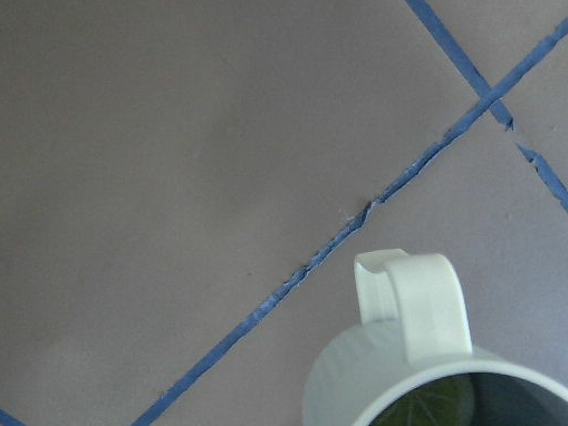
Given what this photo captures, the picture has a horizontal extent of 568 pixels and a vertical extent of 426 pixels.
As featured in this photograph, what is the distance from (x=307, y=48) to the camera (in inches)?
12.89

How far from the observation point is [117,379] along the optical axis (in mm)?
368

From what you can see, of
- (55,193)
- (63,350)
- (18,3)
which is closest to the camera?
(18,3)

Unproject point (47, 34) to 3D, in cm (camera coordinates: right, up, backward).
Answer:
(-13.8, 10.5, -30.1)

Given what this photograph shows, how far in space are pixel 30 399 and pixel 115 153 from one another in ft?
0.607

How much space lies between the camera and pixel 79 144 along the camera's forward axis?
1.052ft

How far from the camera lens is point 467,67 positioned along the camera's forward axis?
13.69 inches

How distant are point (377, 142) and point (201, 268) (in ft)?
0.485

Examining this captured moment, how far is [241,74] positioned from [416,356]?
21.7 cm

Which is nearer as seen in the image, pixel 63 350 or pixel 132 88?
pixel 132 88

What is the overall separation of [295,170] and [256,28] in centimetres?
9.3

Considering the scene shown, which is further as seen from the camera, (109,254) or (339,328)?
(339,328)

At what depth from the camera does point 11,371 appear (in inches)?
13.93

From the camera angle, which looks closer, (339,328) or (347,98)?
(347,98)

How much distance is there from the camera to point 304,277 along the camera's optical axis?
0.370 meters

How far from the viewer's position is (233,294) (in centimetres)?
36.5

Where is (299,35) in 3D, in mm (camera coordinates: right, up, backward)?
(10, 112, -324)

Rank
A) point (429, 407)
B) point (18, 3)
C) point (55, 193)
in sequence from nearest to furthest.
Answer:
point (429, 407) < point (18, 3) < point (55, 193)

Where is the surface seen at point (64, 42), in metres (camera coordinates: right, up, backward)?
(-0.129, 0.100, -0.304)

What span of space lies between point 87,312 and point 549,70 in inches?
14.08

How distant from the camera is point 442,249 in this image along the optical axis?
0.383 metres

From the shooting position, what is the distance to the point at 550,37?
35.2 cm

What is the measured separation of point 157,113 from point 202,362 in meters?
0.179
